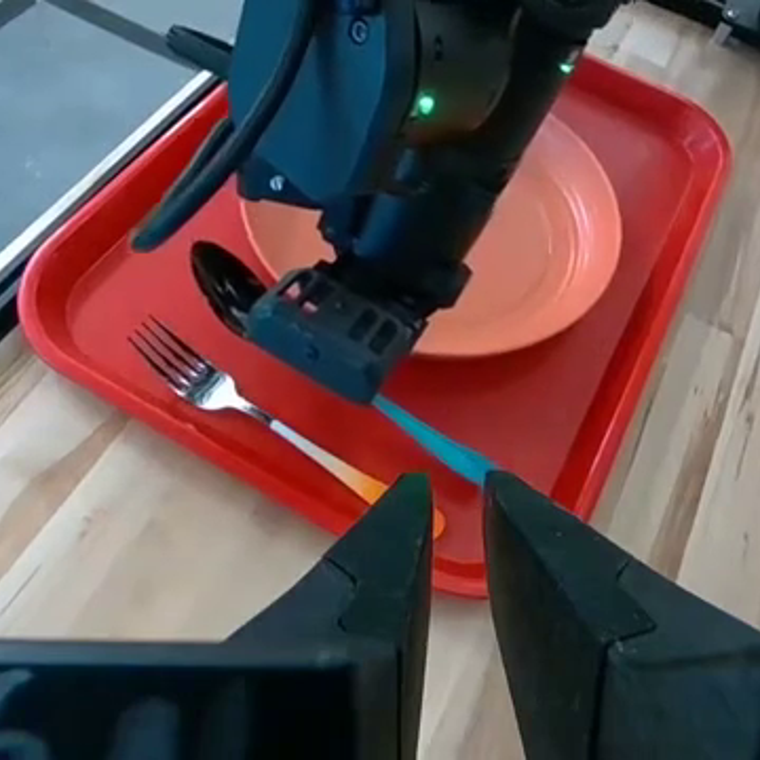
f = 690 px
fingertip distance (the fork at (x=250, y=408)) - 12 in
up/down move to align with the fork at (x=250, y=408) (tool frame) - 4 in down
